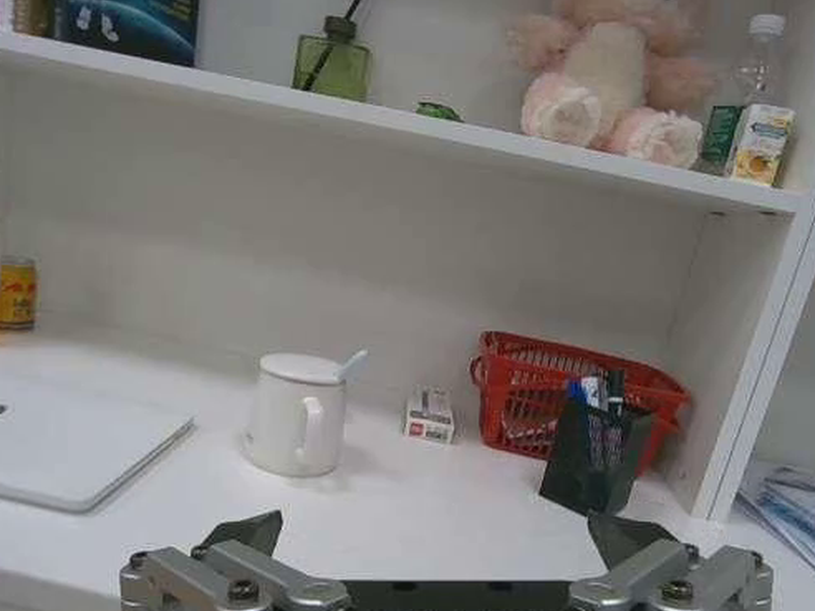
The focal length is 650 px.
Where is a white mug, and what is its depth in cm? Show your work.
Position in the image: (298, 414)
Edges: (287, 475), (312, 357)
Apparent span = √((312 - 287)² + (475 - 357)²) = 121 px
Actual span ≈ 11.0 cm
Depth = focal length × actual span / apparent span = 650 × 11.0 / 121 = 59.1 cm
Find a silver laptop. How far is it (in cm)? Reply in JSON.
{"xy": [24, 439], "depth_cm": 51.7}
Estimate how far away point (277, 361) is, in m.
0.587
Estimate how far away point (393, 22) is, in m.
0.798
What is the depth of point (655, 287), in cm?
84.6
